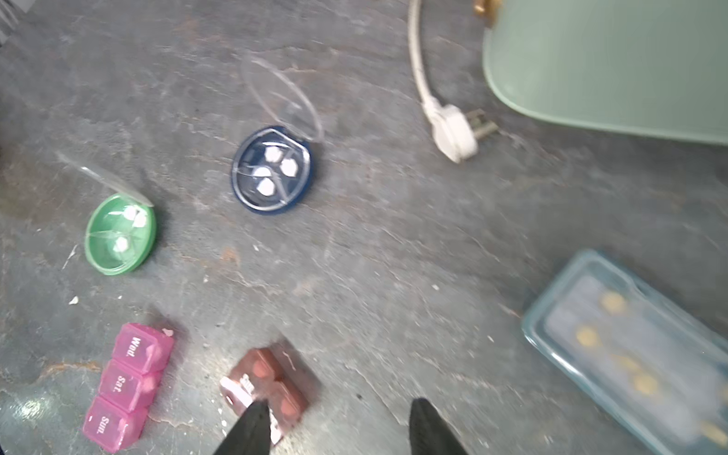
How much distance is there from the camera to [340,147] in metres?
0.267

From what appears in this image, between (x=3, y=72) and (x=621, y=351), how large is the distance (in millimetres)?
705

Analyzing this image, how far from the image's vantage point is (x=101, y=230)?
275 millimetres

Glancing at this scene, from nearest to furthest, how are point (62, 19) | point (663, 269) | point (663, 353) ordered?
point (663, 353) < point (663, 269) < point (62, 19)

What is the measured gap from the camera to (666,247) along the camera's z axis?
0.212 metres

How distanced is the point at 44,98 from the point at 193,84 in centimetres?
21.7

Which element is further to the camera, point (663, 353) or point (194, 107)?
point (194, 107)

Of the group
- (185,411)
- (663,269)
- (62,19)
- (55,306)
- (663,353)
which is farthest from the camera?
(62,19)

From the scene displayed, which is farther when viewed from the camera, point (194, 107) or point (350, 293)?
point (194, 107)

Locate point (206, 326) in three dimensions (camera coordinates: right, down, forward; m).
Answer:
(-0.135, 0.079, 0.251)

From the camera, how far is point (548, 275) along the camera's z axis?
219mm

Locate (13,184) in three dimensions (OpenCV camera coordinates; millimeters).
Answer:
(-411, -47, 329)

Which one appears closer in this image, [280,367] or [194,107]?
[280,367]

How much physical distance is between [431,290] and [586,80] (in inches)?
6.31

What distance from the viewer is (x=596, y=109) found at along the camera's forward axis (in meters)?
0.215

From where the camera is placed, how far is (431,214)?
0.793 ft

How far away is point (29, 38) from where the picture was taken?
1.250 feet

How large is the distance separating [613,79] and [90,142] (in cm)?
47.2

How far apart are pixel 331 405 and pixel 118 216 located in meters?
0.257

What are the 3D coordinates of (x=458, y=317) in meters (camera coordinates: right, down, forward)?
(0.065, 0.059, 0.222)

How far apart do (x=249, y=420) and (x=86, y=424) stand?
261mm

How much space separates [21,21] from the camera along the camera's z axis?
1.289 feet

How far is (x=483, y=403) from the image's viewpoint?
0.207 meters
